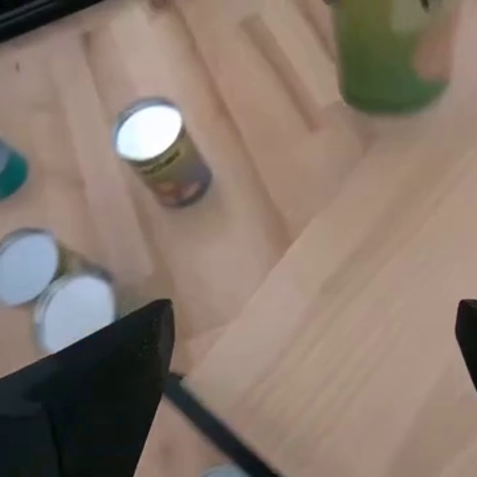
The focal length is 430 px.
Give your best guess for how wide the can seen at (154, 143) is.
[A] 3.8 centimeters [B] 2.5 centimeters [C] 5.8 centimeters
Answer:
C
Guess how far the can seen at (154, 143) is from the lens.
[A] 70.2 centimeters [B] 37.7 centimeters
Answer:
B
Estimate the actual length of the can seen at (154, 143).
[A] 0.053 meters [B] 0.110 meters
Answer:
B
